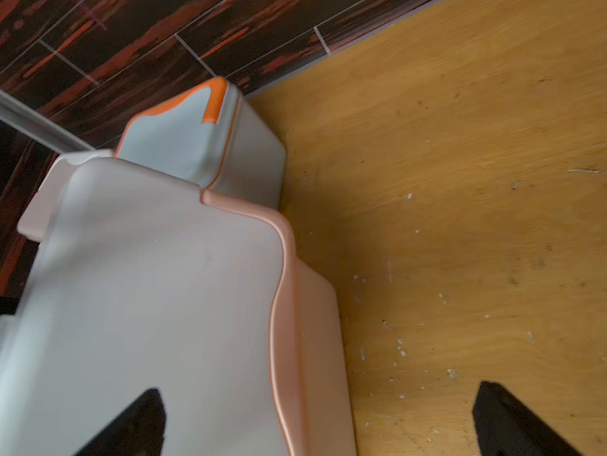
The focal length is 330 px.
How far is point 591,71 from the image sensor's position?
0.329m

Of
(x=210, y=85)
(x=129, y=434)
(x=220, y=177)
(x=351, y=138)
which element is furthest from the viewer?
(x=351, y=138)

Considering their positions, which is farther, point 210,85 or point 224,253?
point 210,85

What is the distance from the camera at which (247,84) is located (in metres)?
0.679

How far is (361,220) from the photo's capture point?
0.406 m

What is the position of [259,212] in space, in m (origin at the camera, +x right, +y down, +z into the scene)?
(-0.032, -0.012, 0.246)

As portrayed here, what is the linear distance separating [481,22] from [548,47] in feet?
0.332

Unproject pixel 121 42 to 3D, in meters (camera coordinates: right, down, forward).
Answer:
(-0.337, -0.322, 0.605)

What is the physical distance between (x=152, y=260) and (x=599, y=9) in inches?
20.35

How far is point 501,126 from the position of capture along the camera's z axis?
358 mm

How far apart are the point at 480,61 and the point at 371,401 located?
0.401 m

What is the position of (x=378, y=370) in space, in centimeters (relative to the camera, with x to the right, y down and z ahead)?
(7.6, 13.3, 32.8)

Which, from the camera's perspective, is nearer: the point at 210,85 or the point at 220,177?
the point at 220,177

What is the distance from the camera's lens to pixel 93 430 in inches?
6.20

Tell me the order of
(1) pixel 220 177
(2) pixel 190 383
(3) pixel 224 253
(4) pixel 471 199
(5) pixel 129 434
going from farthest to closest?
(1) pixel 220 177 > (4) pixel 471 199 > (3) pixel 224 253 > (2) pixel 190 383 > (5) pixel 129 434

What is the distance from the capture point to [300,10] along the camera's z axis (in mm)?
544

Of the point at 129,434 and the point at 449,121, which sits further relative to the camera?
the point at 449,121

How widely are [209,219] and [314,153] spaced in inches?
12.04

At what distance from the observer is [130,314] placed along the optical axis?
0.591 feet

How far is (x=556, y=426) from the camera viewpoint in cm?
24.6

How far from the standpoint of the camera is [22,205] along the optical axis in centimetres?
74.1

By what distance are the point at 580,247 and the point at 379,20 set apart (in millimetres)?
449

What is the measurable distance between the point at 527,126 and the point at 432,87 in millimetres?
133
